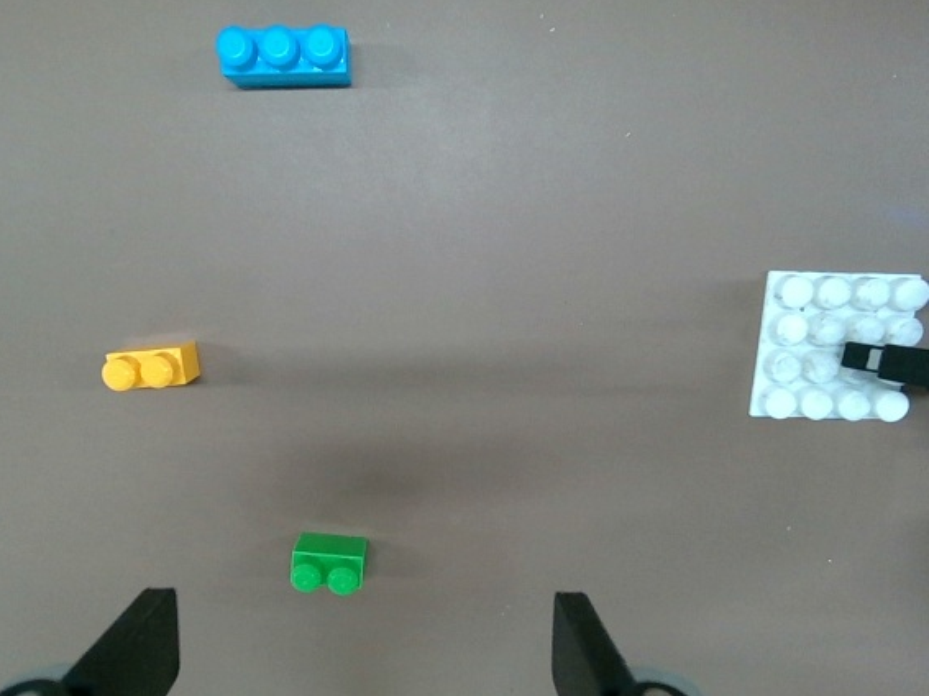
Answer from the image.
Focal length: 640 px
Held up as a printed transparency and seen from its printed side, which side of the green brick at (325, 558) would the yellow block at (153, 366) be on, right or left?
A) left
B) right
A

If I tell you to grab whichever is farther right in the image, which do you take, the yellow block at (153, 366) or the green brick at (325, 558)?
A) the yellow block
B) the green brick
B

Counting pixel columns from the left edge, does the blue brick at (278, 54) come before the middle column?
A) yes
B) no
A

